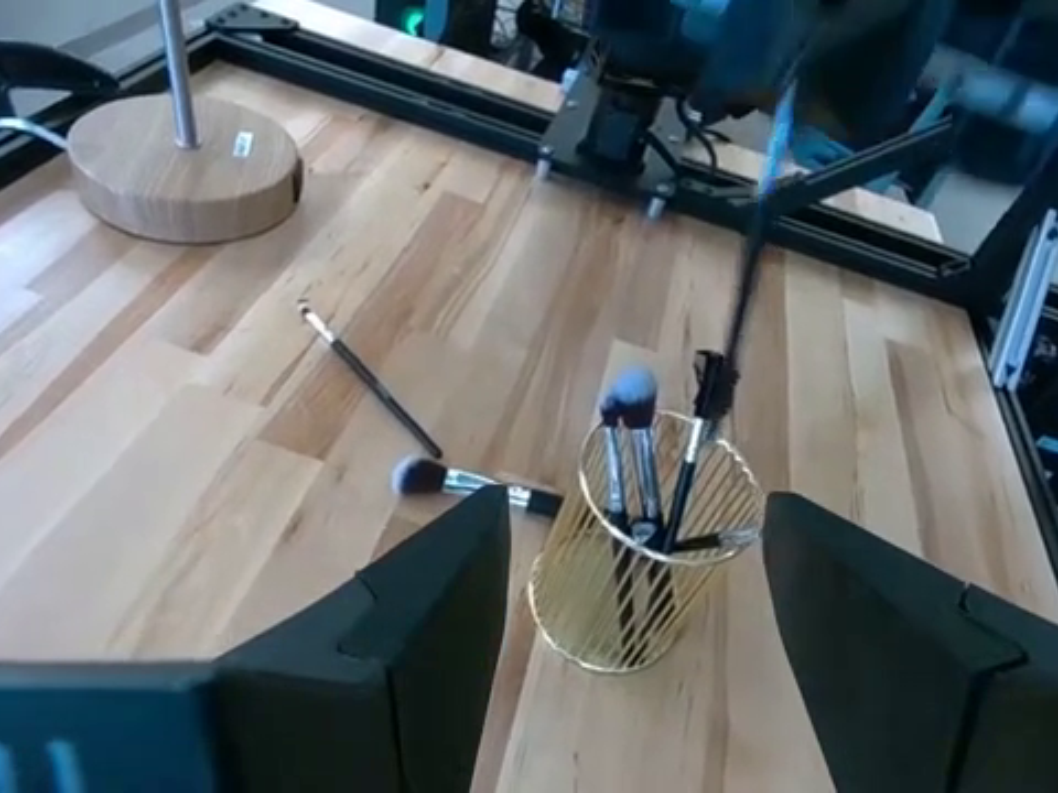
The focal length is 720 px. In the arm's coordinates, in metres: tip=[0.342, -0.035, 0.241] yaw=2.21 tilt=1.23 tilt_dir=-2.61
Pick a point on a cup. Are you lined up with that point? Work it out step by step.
Cup: pixel (649, 576)
Spot straight below the gripper: below the image
Gap right in the image ≈ 0.056 m
Gap up in the image ≈ 0.102 m
Image right, in the arm's axes = (cos(yaw), sin(yaw)) = (cos(2.21), sin(2.21)) = (-0.597, 0.803)
Image up, in the arm's axes = (-sin(yaw), cos(yaw)) = (-0.803, -0.597)
Move = gap right × image right + gap up × image up = 0.056 × (-0.597, 0.803) + 0.102 × (-0.803, -0.597) = (-0.115, -0.016) m
Target = tip + move = (0.342, -0.035) + (-0.115, -0.016) = (0.227, -0.051) m
Distance to move = √((-0.115)² + (-0.016)²) = 0.116 m
Lined up (within 0.02 m)? 0.116 ≥ 0.02, so no
